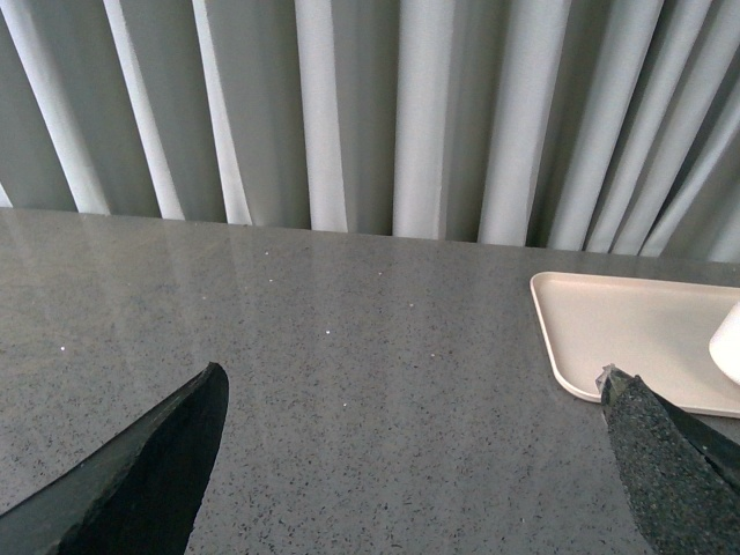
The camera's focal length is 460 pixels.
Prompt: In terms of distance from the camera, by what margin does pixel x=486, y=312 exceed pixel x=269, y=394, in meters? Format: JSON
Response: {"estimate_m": 0.118}

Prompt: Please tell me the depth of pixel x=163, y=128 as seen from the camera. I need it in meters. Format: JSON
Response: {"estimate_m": 0.654}

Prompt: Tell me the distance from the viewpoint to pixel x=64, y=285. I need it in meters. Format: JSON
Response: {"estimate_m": 0.579}

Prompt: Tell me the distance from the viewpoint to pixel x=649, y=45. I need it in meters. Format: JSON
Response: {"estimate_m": 0.523}

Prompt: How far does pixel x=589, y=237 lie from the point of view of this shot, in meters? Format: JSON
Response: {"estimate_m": 0.681}

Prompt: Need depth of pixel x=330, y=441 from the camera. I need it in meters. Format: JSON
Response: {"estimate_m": 0.375}

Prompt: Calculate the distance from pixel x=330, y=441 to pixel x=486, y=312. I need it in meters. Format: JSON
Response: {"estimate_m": 0.252}

